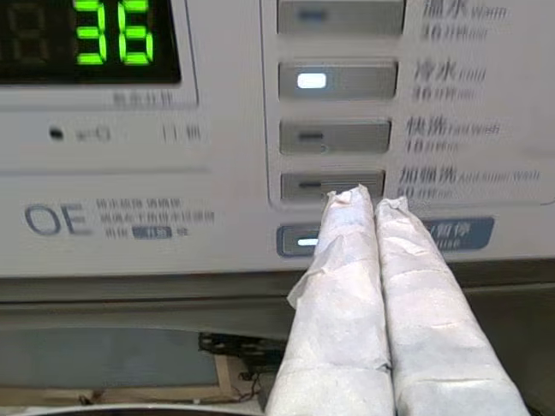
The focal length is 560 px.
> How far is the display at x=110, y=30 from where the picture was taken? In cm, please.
roughly 12.4 centimeters
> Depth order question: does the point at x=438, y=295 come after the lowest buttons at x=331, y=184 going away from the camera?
no
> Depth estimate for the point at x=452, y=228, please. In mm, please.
roughly 165 millimeters
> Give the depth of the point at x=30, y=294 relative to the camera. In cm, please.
roughly 17.7 centimeters
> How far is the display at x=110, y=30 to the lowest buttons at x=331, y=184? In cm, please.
roughly 6.5 centimeters
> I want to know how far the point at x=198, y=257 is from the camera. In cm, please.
roughly 16.6 centimeters
